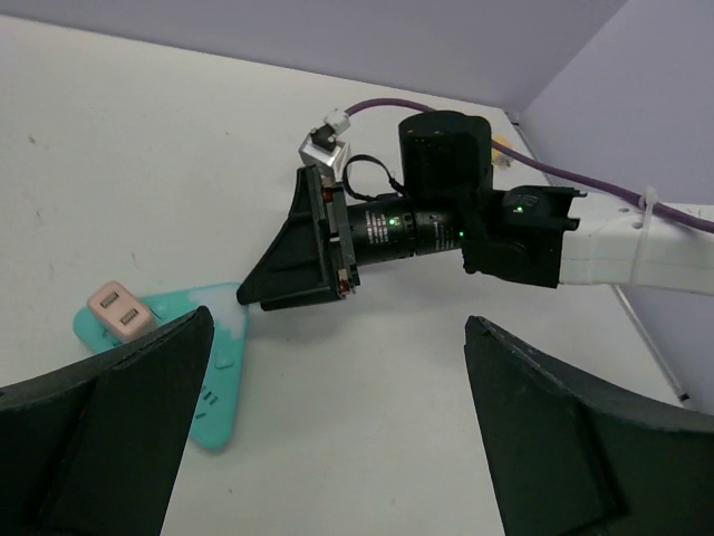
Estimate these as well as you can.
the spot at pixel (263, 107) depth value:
580 millimetres
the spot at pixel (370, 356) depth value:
465 millimetres
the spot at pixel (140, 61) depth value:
522 millimetres
